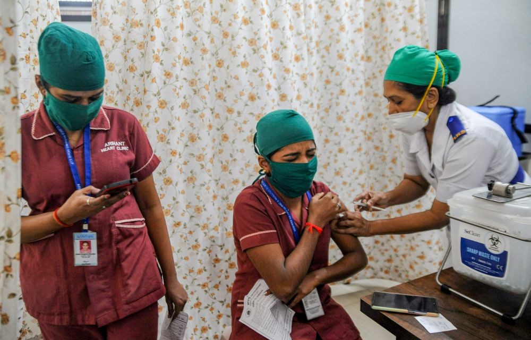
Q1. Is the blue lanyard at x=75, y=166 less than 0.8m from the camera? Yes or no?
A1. no

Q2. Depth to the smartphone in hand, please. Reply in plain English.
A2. The smartphone in hand sits about 1.29m away.

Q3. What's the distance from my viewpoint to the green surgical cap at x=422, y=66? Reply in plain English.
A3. About 1.68m from the camera.

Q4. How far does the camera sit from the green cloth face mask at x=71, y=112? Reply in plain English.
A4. Roughly 1.32m.

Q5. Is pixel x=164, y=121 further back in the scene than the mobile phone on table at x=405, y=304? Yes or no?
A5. yes

